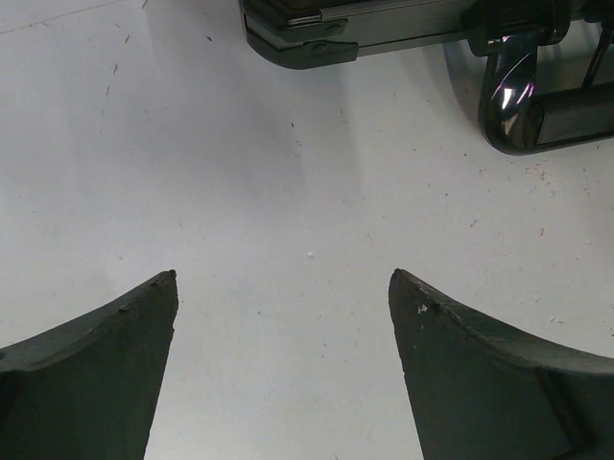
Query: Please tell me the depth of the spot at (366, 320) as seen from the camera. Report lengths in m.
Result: 0.202m
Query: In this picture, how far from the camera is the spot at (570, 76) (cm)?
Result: 20.7cm
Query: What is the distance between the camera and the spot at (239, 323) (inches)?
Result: 7.7in
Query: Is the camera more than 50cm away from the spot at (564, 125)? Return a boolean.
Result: false
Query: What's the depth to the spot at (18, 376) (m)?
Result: 0.060m
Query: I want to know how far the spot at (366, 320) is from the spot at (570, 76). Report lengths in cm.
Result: 15.6cm
